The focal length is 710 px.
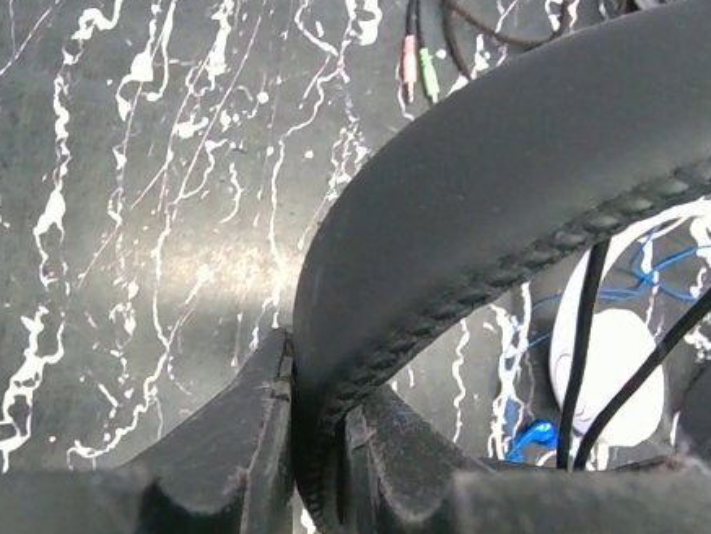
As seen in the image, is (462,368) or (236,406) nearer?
(236,406)

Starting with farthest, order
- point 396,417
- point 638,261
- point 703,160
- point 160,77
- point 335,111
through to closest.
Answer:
point 638,261
point 335,111
point 160,77
point 396,417
point 703,160

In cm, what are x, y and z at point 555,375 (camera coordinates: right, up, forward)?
(14.2, -7.7, 50.6)

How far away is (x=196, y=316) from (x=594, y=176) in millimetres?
396

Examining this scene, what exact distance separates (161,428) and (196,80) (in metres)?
0.23

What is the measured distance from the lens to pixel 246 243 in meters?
0.46

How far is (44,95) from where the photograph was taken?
0.43 metres

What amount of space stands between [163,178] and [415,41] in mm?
204

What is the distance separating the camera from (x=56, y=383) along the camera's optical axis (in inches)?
16.57

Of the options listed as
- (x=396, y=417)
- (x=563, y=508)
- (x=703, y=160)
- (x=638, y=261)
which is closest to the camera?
(x=563, y=508)

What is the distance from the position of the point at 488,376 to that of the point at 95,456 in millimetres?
269

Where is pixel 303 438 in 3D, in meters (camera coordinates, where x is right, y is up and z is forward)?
(-0.008, -0.026, 0.108)

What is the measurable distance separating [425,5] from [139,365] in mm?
321

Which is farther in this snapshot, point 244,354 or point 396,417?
point 244,354

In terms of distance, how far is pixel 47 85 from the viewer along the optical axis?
433 millimetres

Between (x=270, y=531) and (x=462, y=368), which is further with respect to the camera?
(x=462, y=368)

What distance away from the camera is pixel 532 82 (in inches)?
3.33

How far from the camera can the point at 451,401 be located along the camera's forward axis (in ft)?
1.62

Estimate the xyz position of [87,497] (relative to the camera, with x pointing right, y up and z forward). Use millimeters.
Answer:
(-13, -11, 34)

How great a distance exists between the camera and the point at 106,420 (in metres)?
0.43

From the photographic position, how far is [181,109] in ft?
1.50

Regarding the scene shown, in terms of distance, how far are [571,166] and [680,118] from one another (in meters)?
0.01

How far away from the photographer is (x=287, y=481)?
11.4 centimetres
